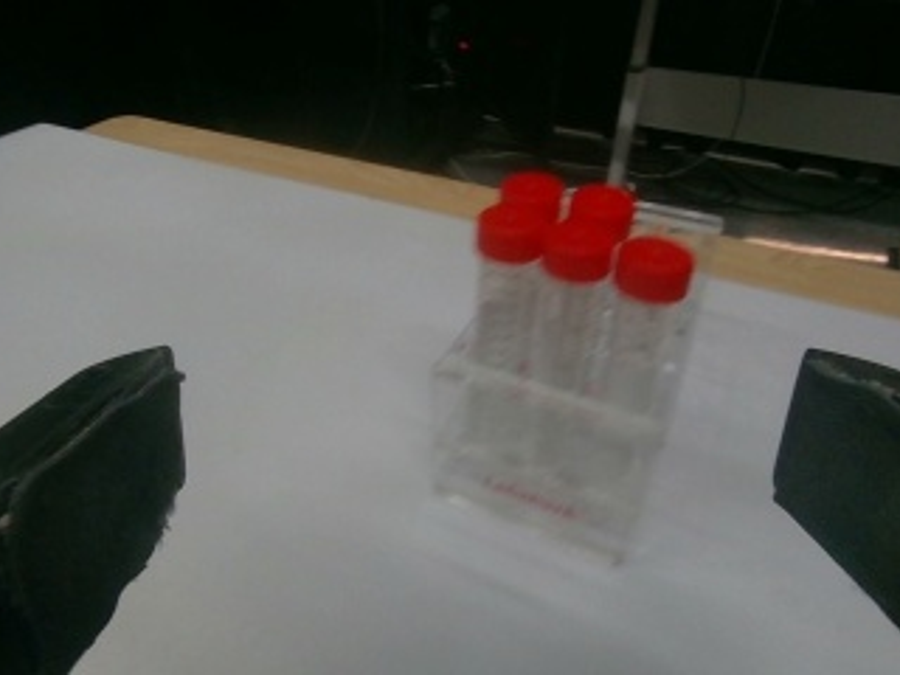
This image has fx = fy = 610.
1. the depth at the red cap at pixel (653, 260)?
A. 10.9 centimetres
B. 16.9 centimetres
B.
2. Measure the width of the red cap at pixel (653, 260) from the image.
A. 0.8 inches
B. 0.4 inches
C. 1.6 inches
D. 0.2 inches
A.
